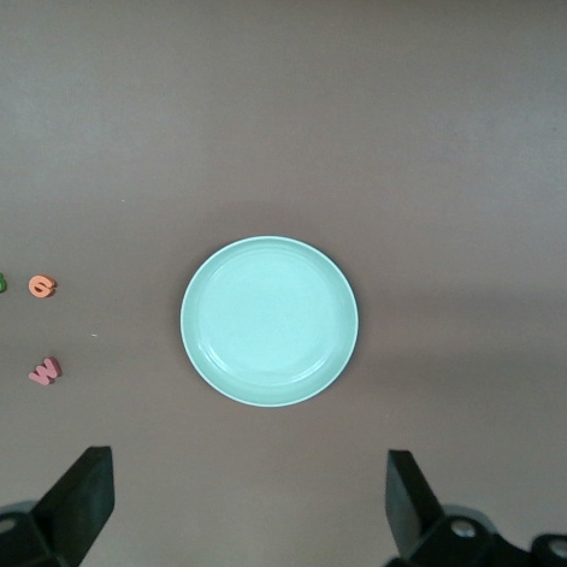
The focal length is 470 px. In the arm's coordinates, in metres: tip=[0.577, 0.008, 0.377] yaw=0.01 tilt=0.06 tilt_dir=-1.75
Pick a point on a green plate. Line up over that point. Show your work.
Green plate: at (271, 320)
Going straight down, the gripper lands at: (275, 285)
Gap right in the picture: about -0.005 m
Gap up in the picture: about -0.042 m
Picture right, in the arm's axes = (cos(yaw), sin(yaw)) = (cos(0.01), sin(0.01)) = (1.000, 0.010)
Picture up, in the arm's axes = (-sin(yaw), cos(yaw)) = (-0.010, 1.000)
Move = gap right * picture right + gap up * picture up = -0.005 * (1.000, 0.010) + (-0.042) * (-0.010, 1.000) = (-0.005, -0.042) m
New position = tip + move = (0.577, 0.008) + (-0.005, -0.042) = (0.572, -0.034) m
Length of the move = sqrt((-0.005)^2 + (-0.042)^2) = 0.042 m
Lined up already (within 0.02 m)? 0.042 >= 0.02, so no
